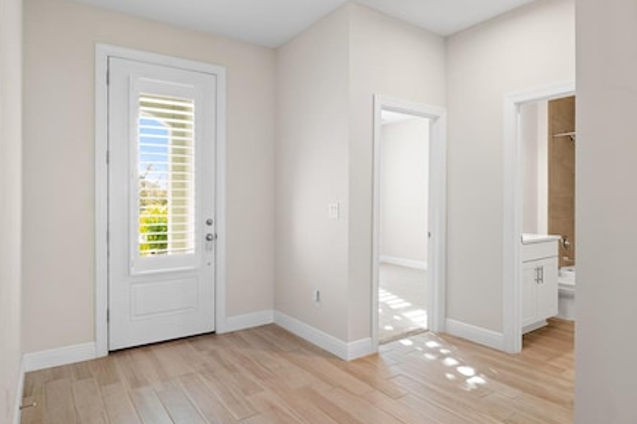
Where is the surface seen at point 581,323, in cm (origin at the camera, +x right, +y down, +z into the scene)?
(121, 51, 189)

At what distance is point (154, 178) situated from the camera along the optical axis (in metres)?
3.46

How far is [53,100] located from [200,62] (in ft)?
4.10

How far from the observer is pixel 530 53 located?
3.24m

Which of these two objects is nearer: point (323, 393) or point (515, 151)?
point (323, 393)

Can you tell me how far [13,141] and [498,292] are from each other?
3.56 metres

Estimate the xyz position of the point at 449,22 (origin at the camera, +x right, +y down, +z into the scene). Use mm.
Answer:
(1140, -1646, 3573)

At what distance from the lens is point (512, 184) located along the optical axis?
11.1 feet

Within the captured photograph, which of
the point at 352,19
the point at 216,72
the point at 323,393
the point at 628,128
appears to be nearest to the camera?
the point at 628,128

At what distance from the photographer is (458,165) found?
3.78 m

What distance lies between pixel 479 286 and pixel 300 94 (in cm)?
238

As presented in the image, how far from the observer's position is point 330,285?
3.41 metres

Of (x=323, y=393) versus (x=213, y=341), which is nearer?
(x=323, y=393)

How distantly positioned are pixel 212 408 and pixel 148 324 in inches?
51.3

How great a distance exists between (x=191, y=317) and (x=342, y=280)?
148cm

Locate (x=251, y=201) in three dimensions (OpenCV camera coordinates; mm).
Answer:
(-670, -101, 4040)

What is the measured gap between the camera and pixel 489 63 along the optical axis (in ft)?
11.6

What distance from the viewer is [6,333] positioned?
5.67 feet

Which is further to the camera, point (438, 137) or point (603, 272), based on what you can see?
point (438, 137)

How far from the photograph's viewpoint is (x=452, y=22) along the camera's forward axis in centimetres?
357

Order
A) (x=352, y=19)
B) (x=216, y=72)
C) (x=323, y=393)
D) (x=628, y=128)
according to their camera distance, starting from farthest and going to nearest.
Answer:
(x=216, y=72) → (x=352, y=19) → (x=323, y=393) → (x=628, y=128)

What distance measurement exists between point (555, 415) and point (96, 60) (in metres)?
4.04

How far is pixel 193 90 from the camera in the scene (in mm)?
3650
